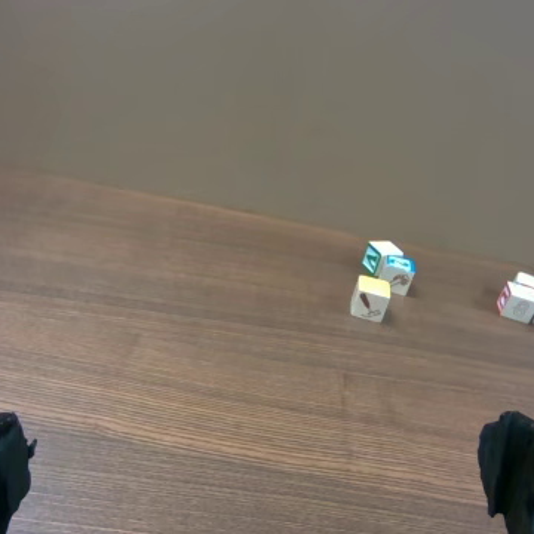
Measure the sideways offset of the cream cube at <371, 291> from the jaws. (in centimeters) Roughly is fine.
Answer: 10 right
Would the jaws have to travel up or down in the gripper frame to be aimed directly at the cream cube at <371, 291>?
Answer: down
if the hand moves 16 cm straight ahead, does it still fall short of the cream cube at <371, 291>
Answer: Yes.
